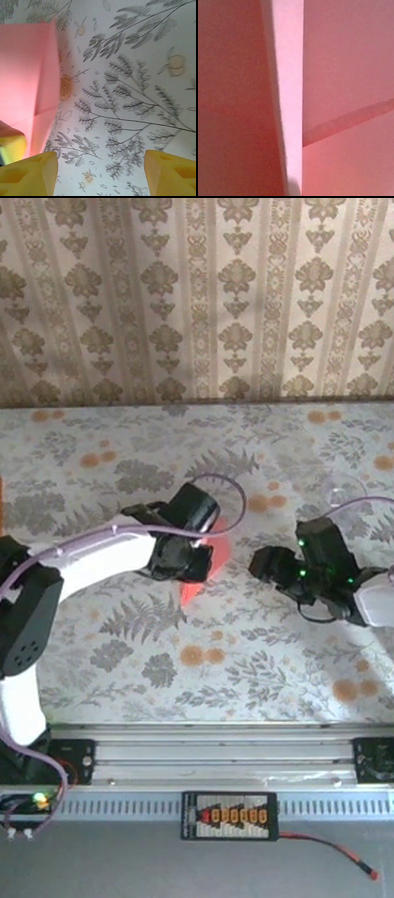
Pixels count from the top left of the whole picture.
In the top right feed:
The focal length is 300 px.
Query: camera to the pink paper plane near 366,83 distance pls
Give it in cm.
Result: Somewhere near 9.5 centimeters.
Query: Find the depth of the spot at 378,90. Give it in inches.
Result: 3.7 inches from the camera.
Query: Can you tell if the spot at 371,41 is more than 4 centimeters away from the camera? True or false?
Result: true
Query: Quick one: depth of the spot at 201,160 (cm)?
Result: It's 9.3 centimeters away.
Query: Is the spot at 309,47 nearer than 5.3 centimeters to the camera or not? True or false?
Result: false
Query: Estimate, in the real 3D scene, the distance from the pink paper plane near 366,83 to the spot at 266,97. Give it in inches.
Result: They're about 1.2 inches apart.
